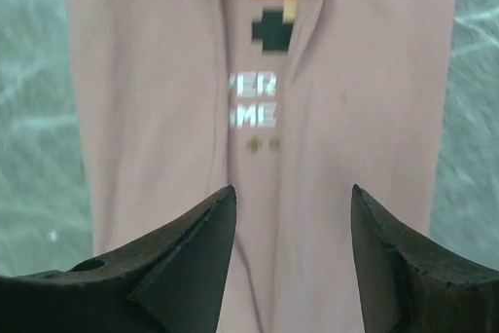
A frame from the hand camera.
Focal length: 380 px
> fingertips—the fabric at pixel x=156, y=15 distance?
16.6 centimeters.
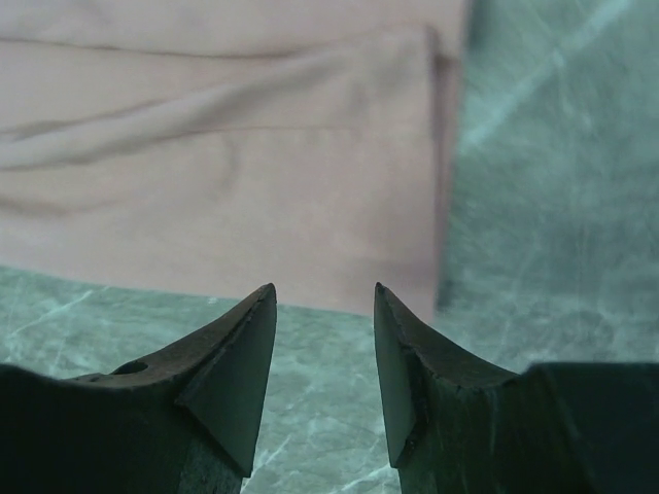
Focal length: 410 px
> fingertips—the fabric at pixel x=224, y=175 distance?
8.8 centimeters.
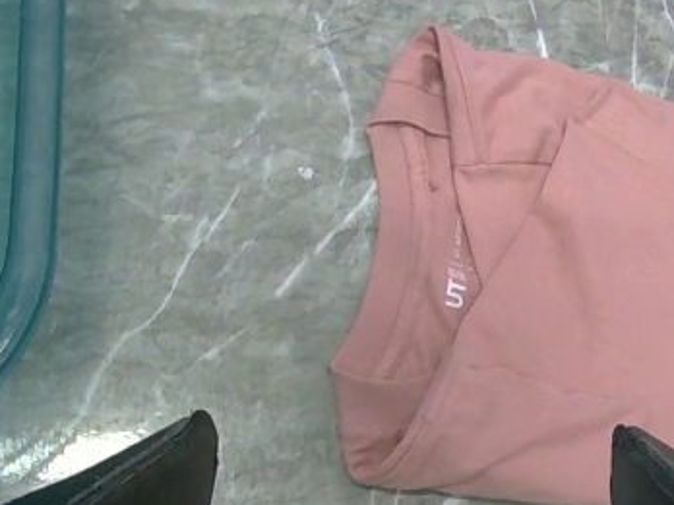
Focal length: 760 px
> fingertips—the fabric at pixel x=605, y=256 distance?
28.2 centimeters.
